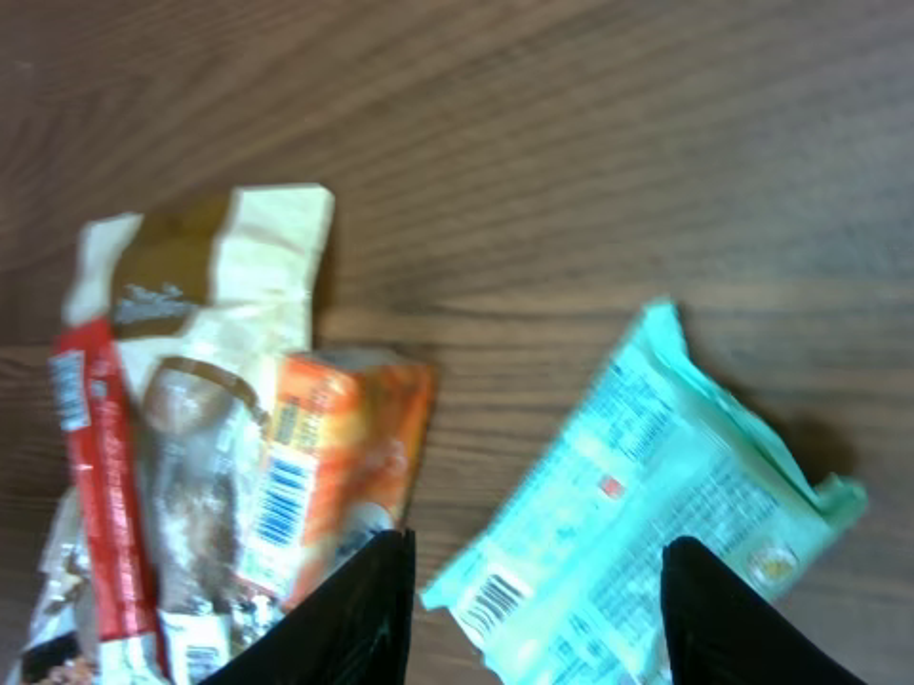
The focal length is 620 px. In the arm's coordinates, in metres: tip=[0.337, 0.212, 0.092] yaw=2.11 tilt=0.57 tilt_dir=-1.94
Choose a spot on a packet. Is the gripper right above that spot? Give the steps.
Packet: at (347, 427)
Spot straight below the gripper: (647, 473)
Error right in the image ≈ -0.085 m
Error up in the image ≈ 0.010 m
Image right, in the arm's axes = (cos(yaw), sin(yaw)) = (cos(2.11), sin(2.11)) = (-0.513, 0.858)
Image up, in the arm's axes = (-sin(yaw), cos(yaw)) = (-0.858, -0.513)
Move = error right × image right + error up × image up = -0.085 × (-0.513, 0.858) + 0.010 × (-0.858, -0.513) = (0.035, -0.078) m
Goal = tip + move = (0.337, 0.212) + (0.035, -0.078) = (0.372, 0.134) m
Distance to move = √(0.035² + (-0.078)²) = 0.085 m
Lined up (within 0.02 m)? 0.085 ≥ 0.02, so no
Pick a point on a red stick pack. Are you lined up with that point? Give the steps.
Red stick pack: at (84, 364)
Spot straight below the gripper: (647, 473)
Error right in the image ≈ -0.229 m
Error up in the image ≈ 0.026 m
Image right, in the arm's axes = (cos(yaw), sin(yaw)) = (cos(2.11), sin(2.11)) = (-0.513, 0.858)
Image up, in the arm's axes = (-sin(yaw), cos(yaw)) = (-0.858, -0.513)
Move = error right × image right + error up × image up = -0.229 × (-0.513, 0.858) + 0.026 × (-0.858, -0.513) = (0.095, -0.210) m
Goal = tip + move = (0.337, 0.212) + (0.095, -0.210) = (0.432, 0.002) m
Distance to move = √(0.095² + (-0.210)²) = 0.230 m
Lined up (within 0.02 m)? 0.230 ≥ 0.02, so no
